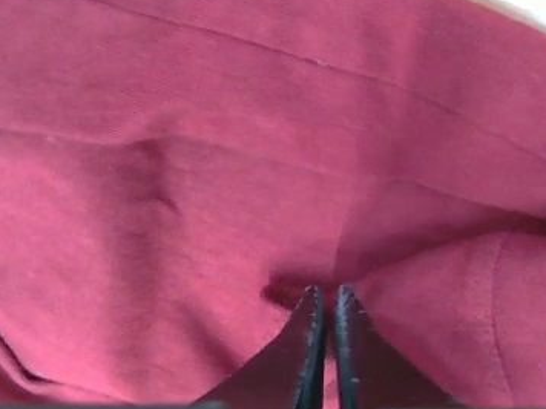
> What depth does the camera see point column 172, row 19 at?
Around 5.2 inches.
> Between point column 247, row 89 and point column 232, row 251, what's closest to the camera?
Point column 247, row 89.
> Camera distance of point column 175, row 42?
Around 5.3 inches.
> Now find how far point column 250, row 184 is from point column 129, row 147.
Around 1.2 inches.
> Could you estimate how far point column 204, row 218 is from the camera?
Around 6.1 inches.
> Work out how far point column 250, row 184 is from the camera's viewpoint.
Around 5.8 inches.
